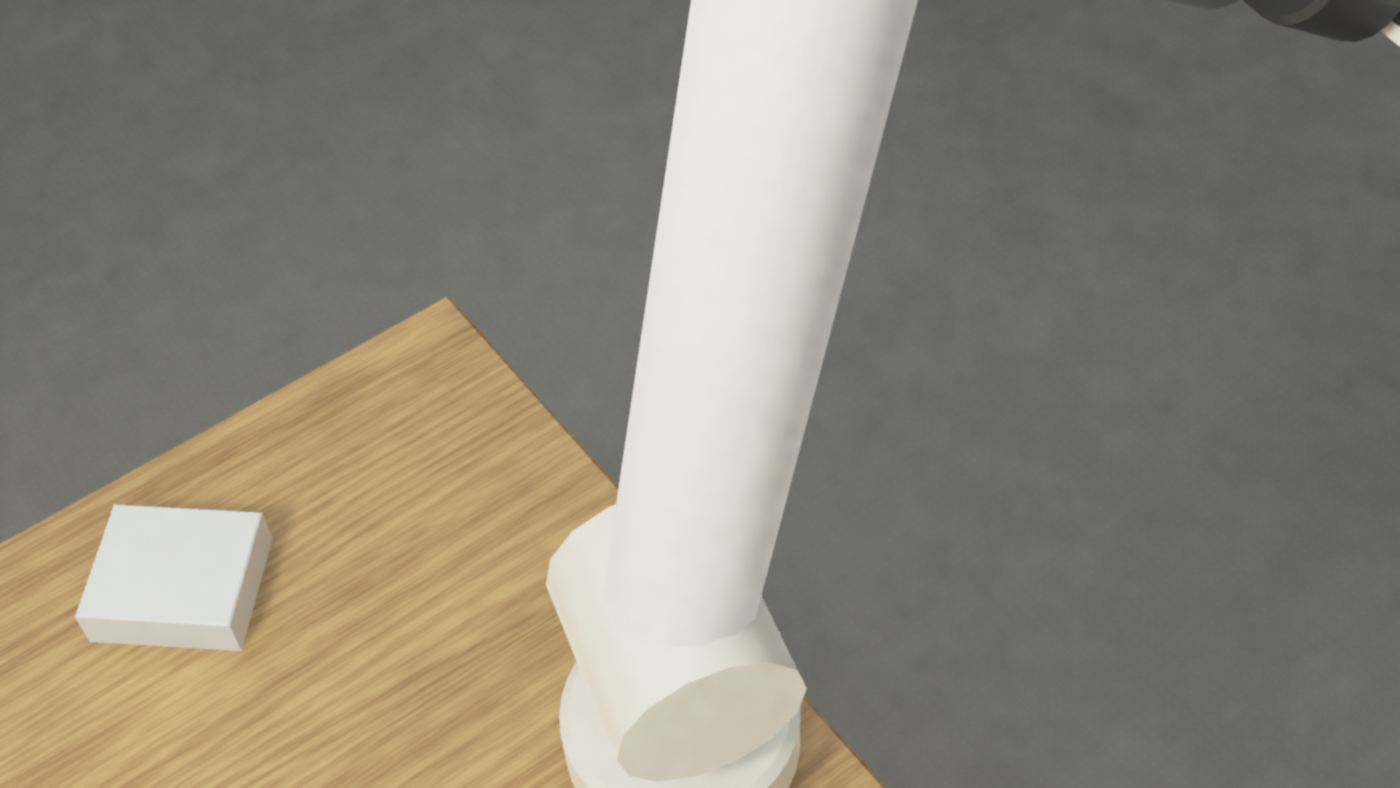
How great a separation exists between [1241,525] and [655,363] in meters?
1.216

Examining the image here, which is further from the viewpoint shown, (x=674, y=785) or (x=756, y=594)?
(x=674, y=785)

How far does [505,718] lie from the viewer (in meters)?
0.792

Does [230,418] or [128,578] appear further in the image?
[230,418]

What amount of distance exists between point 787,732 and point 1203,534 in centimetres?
100.6

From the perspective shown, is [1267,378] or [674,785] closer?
[674,785]

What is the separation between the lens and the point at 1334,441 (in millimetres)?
1714

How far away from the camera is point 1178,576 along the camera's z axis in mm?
1628

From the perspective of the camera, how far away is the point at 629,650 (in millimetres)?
668

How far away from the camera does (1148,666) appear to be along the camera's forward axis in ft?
5.159

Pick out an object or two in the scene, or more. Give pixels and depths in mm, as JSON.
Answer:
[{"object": "box", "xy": [175, 577], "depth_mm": 815}]

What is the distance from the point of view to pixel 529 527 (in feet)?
2.801

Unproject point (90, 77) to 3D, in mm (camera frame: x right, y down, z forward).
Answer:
(-713, -370, 2095)

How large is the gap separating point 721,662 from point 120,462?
1234 millimetres

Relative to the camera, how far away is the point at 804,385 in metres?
0.568

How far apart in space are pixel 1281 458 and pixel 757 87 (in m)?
1.355

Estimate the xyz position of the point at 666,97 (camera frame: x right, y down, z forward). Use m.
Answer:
(-0.038, -0.338, 2.041)

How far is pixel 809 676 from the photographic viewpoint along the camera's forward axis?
1578 mm
